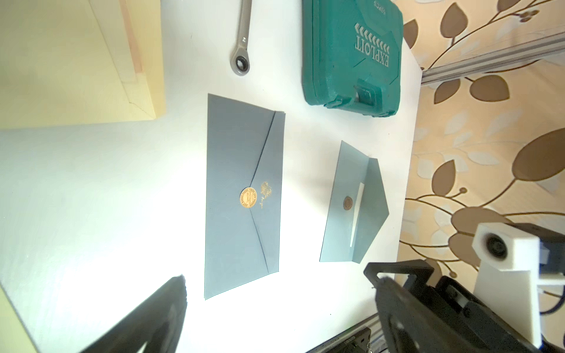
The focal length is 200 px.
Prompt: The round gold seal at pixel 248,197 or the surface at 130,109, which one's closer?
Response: the surface at 130,109

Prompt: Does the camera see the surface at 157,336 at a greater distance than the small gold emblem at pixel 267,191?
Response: no

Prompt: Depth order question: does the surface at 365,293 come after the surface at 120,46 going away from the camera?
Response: yes

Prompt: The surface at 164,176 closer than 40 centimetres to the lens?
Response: yes

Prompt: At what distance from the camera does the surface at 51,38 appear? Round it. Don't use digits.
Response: fourteen centimetres

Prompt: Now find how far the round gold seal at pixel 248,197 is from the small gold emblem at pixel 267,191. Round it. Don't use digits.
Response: three centimetres

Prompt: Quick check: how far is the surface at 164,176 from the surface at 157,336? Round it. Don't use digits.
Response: fifteen centimetres

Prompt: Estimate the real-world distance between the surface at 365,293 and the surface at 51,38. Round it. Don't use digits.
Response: sixty-two centimetres

